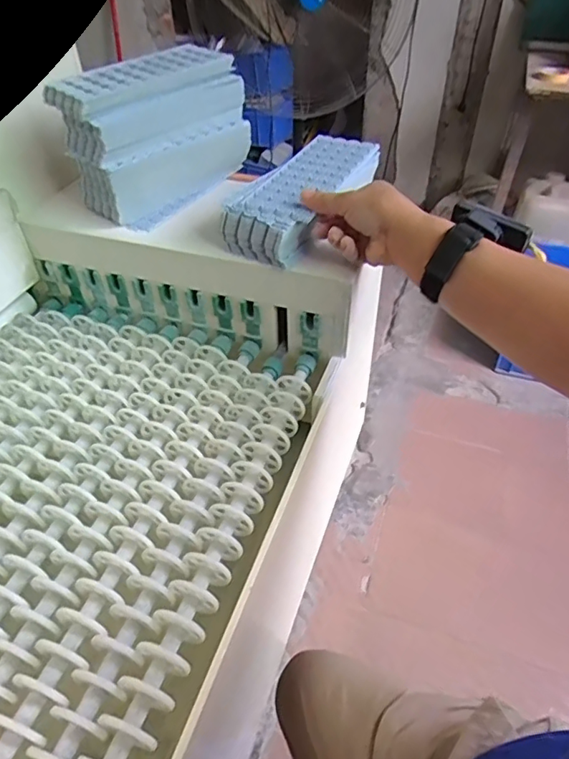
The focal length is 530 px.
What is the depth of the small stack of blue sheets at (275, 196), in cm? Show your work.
Endpoints: (349, 140), (238, 256)
Actual span ~ 18.0 cm
Span in the image = sqrt((349 - 238)**2 + (256 - 140)**2) = 161 px
Depth = focal length * actual span / span in the image = 530 * 18.0 / 161 = 59.3 cm
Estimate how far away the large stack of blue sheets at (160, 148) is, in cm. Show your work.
Endpoints: (68, 152), (244, 95)
Actual span ~ 21.8 cm
Span in the image = sqrt((244 - 68)**2 + (152 - 95)**2) = 185 px
Depth = focal length * actual span / span in the image = 530 * 21.8 / 185 = 62.5 cm
